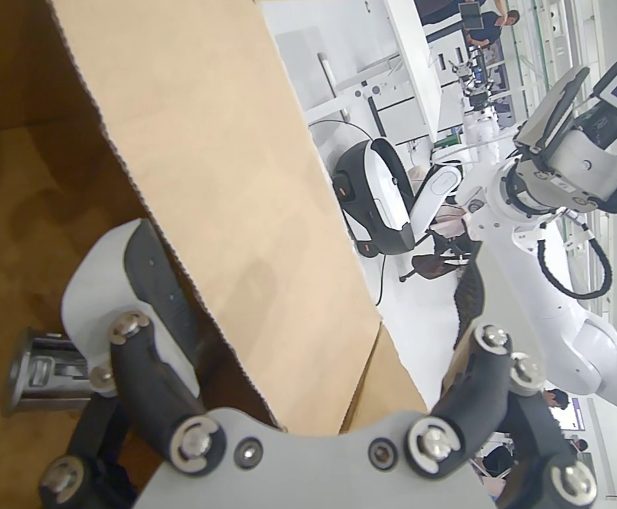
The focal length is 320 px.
Out of point x=538, y=63 and point x=148, y=400, the one further from the camera is point x=538, y=63.
In this image, the depth of point x=322, y=12 is roughly 2217mm.
distance from point x=58, y=393 to point x=130, y=19 is roughly 182mm
The camera is separated from point x=224, y=6 by 139mm.
Relative to the camera, point x=90, y=432 sits at a depth of 81mm.
Point x=130, y=19 lies at roughly 100mm from the camera.
The camera is separated from point x=58, y=393 by 168mm.
